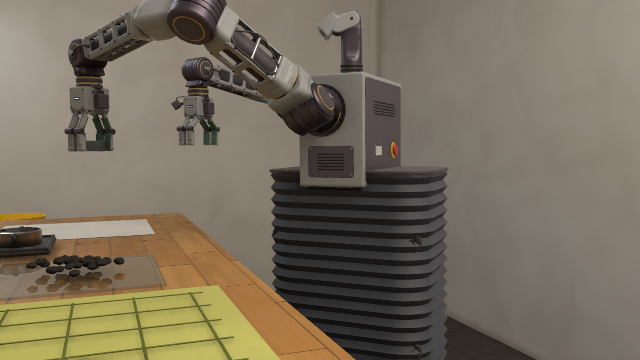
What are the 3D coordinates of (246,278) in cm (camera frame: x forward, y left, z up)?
(107.6, 13.8, -18.5)

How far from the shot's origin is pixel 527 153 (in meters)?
2.657

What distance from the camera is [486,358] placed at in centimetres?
265.4

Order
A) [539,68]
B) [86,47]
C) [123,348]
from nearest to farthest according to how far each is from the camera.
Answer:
[123,348] → [86,47] → [539,68]

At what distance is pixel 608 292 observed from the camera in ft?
7.382

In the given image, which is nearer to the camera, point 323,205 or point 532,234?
point 323,205

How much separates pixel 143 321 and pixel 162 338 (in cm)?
8.5

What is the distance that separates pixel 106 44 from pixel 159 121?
2228 mm

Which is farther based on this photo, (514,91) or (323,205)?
(514,91)

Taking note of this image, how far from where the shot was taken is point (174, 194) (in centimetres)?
356.7

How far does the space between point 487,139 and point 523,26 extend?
57.9 cm

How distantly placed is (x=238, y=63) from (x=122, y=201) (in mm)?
2429

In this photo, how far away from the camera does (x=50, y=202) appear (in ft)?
10.894

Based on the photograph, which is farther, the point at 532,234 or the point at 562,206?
the point at 532,234

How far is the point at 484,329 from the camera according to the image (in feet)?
9.823

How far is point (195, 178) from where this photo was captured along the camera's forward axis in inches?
142.04

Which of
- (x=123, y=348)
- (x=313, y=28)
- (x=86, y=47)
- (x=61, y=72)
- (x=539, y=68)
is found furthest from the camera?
(x=313, y=28)

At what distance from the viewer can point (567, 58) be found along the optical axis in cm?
241.6

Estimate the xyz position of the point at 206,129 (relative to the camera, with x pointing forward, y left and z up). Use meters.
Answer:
(1.835, 0.363, 0.161)

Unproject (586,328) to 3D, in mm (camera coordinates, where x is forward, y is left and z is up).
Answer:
(2358, -1094, -610)

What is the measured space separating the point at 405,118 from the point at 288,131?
2.530ft

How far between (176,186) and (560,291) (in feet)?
7.411

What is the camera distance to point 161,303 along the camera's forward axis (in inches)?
35.49
